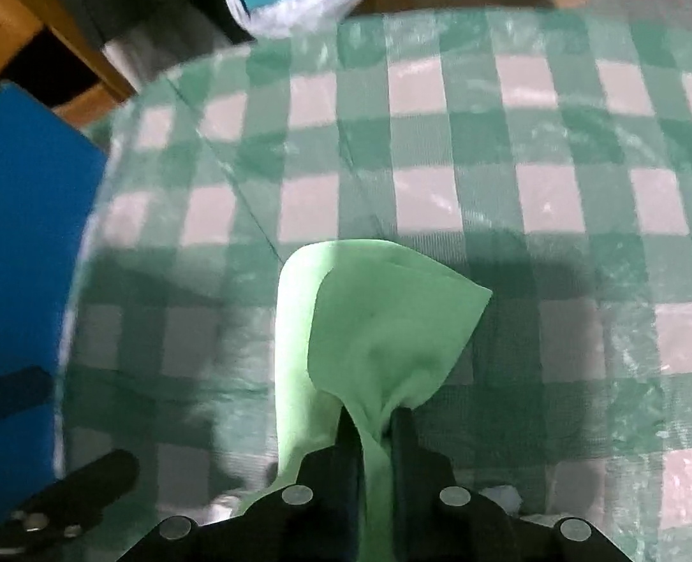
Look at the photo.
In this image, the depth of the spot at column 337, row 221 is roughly 18.5 cm.
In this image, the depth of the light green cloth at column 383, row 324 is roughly 13.2 cm.
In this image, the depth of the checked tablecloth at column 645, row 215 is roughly 14.5 cm.
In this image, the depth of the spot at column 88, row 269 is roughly 21.2 cm.
